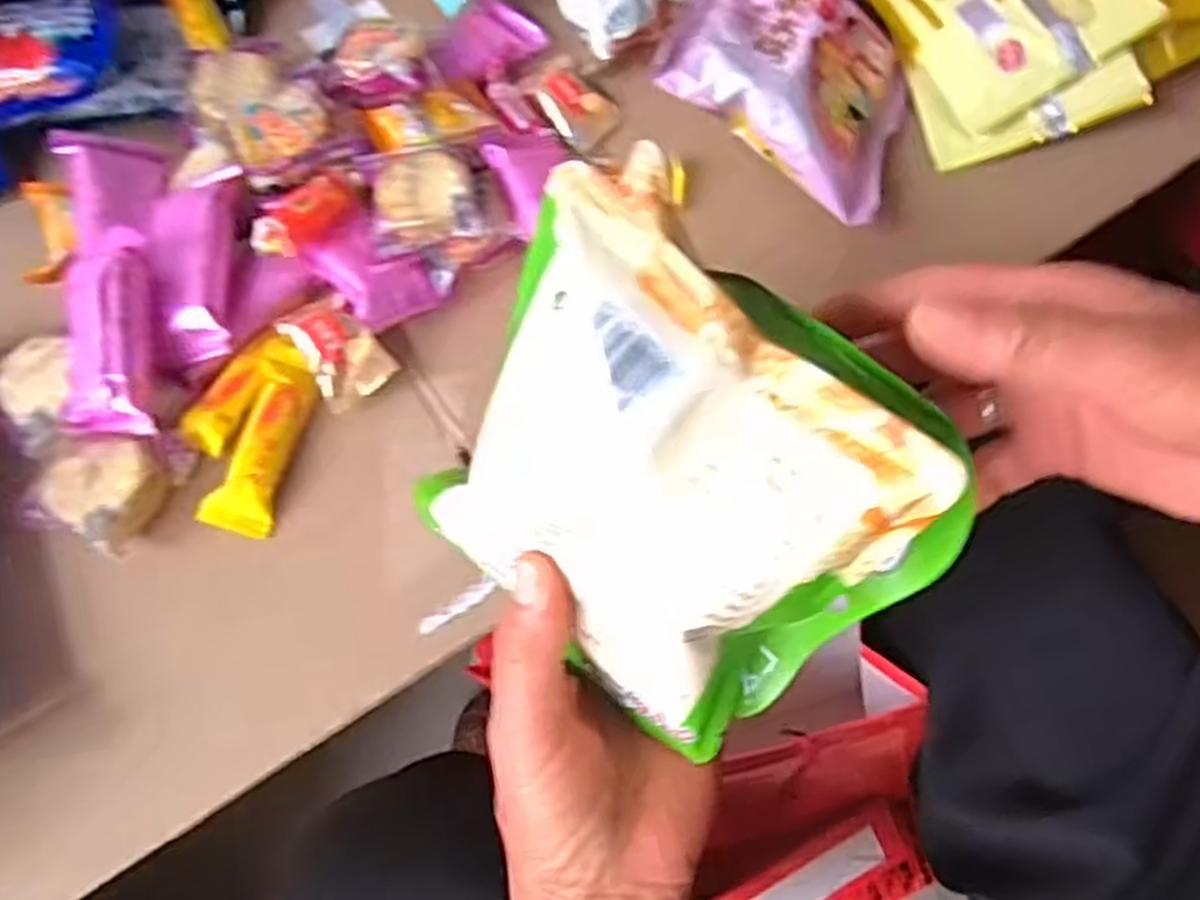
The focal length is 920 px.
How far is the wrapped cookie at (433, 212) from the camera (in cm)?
40.8
